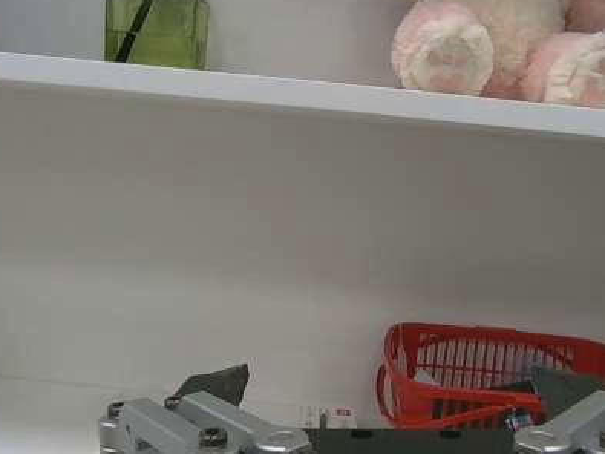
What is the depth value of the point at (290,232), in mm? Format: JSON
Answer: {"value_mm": 655}
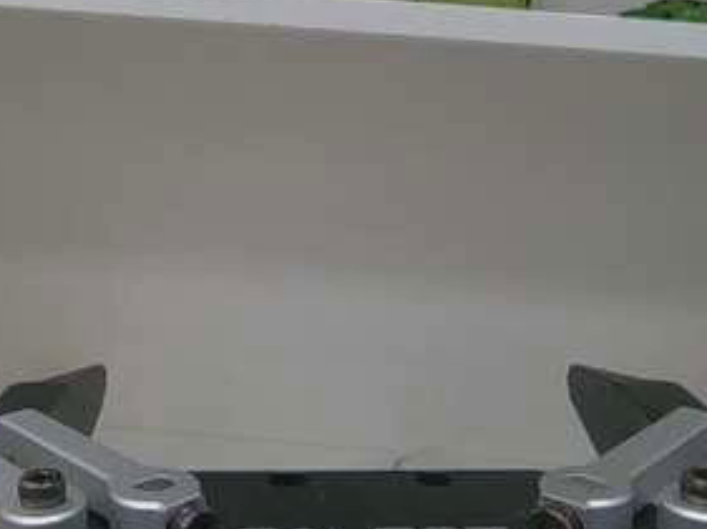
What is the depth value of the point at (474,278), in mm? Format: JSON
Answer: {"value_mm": 785}
